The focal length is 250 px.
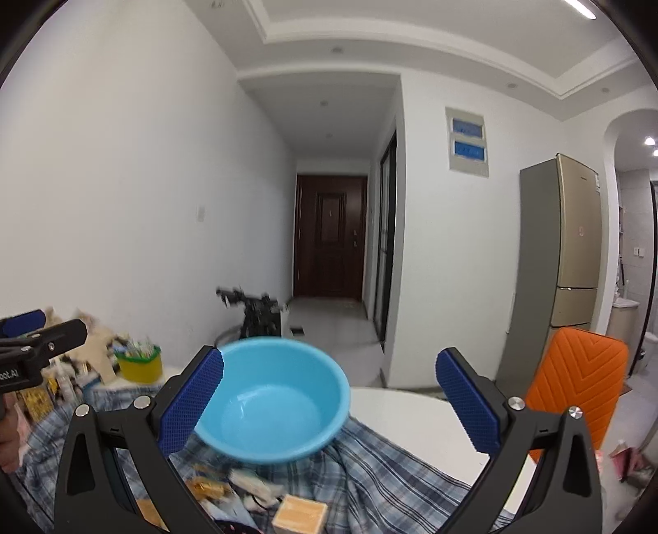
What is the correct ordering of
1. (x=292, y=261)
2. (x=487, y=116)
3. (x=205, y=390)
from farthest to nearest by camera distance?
(x=292, y=261)
(x=487, y=116)
(x=205, y=390)

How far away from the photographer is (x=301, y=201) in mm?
4201

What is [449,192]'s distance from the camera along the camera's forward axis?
57.79 inches

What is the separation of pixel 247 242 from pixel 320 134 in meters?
1.790

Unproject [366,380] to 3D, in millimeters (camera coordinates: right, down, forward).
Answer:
(313, 857, 1935)

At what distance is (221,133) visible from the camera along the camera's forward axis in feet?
4.722

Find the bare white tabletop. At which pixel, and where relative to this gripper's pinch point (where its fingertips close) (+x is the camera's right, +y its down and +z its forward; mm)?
(411, 415), offset (200, 299, 388)

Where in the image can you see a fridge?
[564, 247]

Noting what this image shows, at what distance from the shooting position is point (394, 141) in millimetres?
2241

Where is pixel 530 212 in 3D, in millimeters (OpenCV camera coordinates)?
(1412, -437, 1301)

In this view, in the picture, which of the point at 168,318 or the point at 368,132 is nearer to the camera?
the point at 168,318

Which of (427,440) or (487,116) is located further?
(487,116)

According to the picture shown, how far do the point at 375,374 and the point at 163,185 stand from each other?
206.2cm

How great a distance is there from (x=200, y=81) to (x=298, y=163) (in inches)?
124.18

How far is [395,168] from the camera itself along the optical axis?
2.411 m

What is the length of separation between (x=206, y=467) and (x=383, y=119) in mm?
2930

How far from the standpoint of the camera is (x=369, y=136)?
2.880 metres

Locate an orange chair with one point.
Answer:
(576, 378)

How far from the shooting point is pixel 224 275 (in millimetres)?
1782

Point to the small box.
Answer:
[300, 514]

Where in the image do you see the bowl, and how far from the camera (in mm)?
[274,397], 520 mm

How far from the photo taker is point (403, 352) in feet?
5.487
